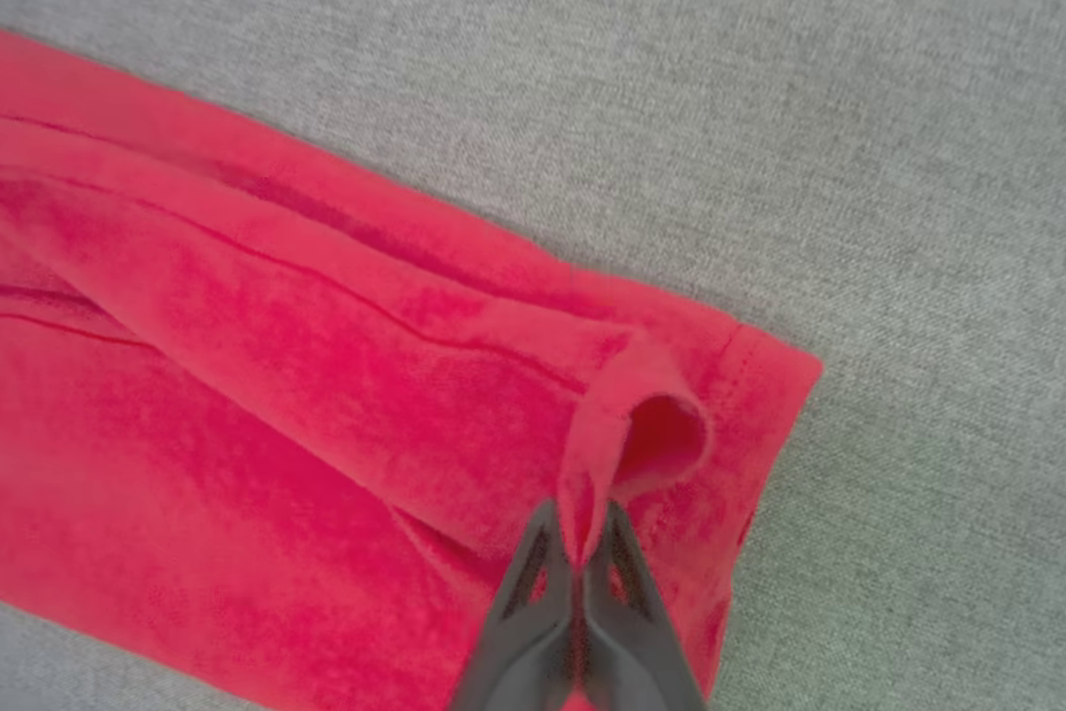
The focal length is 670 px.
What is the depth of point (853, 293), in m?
0.139
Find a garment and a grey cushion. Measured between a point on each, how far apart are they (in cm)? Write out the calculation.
Garment: pixel (144, 370), depth: about 15.2 cm
Grey cushion: pixel (1019, 162), depth: about 13.6 cm
Offset in the image plane: about 19.7 cm
Depth offset = 15.2 - 13.6 = 1.6 cm
Straight-line distance = sqrt(offset in the image plane^2 + depth offset^2) = sqrt(19.7^2 + 1.6^2) = 19.8 cm
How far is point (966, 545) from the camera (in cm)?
13.6
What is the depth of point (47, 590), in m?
0.159
